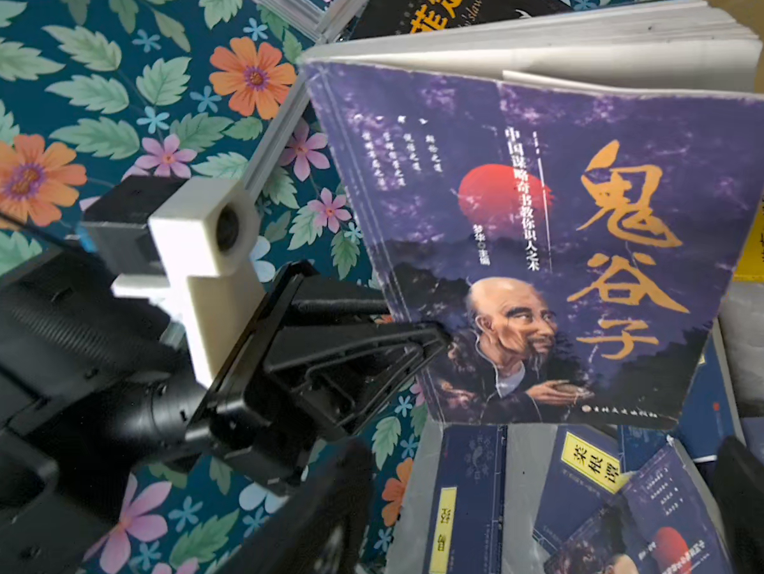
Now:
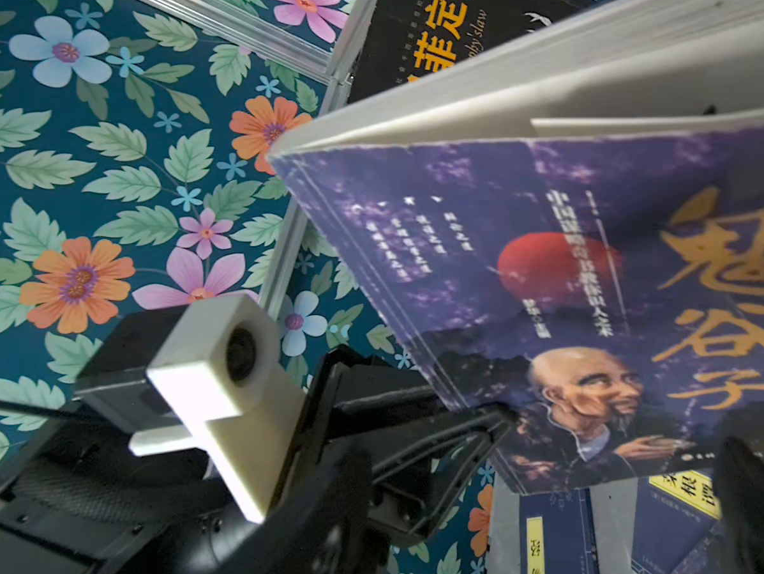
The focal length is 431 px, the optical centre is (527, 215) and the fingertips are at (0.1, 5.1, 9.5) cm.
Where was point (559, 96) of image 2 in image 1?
[526, 61]
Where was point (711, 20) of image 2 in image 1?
[641, 37]
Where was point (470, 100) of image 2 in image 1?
[462, 51]
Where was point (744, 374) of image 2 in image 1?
[636, 324]
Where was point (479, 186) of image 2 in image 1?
[457, 114]
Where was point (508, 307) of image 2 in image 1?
[460, 230]
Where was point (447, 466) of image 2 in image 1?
[380, 376]
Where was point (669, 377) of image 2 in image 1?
[578, 319]
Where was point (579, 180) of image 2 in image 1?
[529, 121]
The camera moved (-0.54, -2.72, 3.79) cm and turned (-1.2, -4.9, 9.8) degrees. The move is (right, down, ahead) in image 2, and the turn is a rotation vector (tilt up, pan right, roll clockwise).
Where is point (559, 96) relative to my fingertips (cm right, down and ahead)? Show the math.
In image 1: (526, 61)
Lens distortion: small, but non-square pixels can throw off triangulation
Estimated depth ≈ 9.6 cm
Right of the camera ≈ 0.7 cm
Down from the camera ≈ -2.5 cm
Offset = (right, down, depth) - fingertips = (0.7, -2.5, 9.6) - (0.1, 5.1, 9.5) = (0.6, -7.6, 0.1) cm
Is that point where the fingertips would close? no
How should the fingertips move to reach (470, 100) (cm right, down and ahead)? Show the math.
In image 1: (462, 51)
Lens distortion: small, but non-square pixels can throw off triangulation
Estimated depth ≈ 9.7 cm
Right of the camera ≈ -1.3 cm
Down from the camera ≈ -2.4 cm
Offset = (right, down, depth) - fingertips = (-1.3, -2.4, 9.7) - (0.1, 5.1, 9.5) = (-1.4, -7.5, 0.2) cm
Is that point where the fingertips would close? no
